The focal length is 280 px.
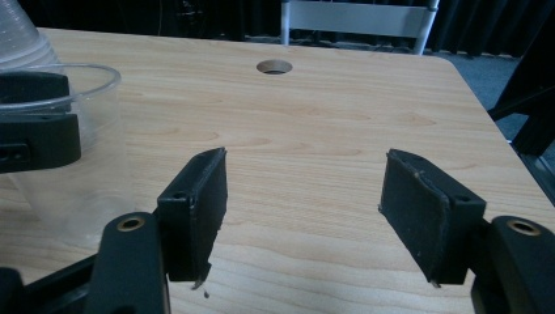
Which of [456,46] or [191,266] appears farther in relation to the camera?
[456,46]

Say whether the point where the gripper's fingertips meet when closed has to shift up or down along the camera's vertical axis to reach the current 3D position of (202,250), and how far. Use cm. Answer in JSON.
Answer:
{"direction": "down", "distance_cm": 1.7}

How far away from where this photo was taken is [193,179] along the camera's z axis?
0.08 meters

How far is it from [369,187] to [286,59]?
25.8 cm

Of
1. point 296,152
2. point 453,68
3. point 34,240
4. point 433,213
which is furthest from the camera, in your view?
point 453,68

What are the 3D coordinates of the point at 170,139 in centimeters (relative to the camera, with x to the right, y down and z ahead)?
(-10.0, -1.7, 26.9)

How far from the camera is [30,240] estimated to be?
187 mm

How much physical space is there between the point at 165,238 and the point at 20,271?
16.9 cm

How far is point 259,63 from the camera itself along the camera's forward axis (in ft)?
1.32

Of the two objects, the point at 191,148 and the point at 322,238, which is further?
the point at 191,148

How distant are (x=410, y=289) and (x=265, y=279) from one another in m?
0.09

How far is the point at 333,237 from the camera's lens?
0.19 meters

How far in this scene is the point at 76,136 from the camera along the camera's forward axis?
0.12 metres

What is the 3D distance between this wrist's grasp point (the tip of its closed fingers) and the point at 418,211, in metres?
0.05

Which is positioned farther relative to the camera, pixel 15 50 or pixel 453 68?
pixel 453 68

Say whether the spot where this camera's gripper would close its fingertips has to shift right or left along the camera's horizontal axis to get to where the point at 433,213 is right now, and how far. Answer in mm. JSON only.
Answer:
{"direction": "right", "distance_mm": 31}

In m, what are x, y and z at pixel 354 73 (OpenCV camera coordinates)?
(0.103, -0.111, 0.375)

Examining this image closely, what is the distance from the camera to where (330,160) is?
9.77 inches

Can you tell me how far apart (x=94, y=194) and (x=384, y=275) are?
0.18 meters

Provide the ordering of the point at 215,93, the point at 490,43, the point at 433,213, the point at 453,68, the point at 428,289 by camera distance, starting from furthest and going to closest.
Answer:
the point at 490,43 > the point at 453,68 > the point at 215,93 > the point at 428,289 > the point at 433,213

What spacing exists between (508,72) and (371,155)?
2031 millimetres

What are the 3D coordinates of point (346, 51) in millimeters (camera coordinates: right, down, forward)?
(107, -163, 436)

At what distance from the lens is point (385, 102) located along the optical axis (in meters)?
0.32

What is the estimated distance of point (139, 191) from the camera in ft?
0.72

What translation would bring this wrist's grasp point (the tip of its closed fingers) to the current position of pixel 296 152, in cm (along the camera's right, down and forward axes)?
(0.9, -1.3, 14.3)

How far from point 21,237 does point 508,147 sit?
15.68 inches

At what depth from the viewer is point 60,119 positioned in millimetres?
120
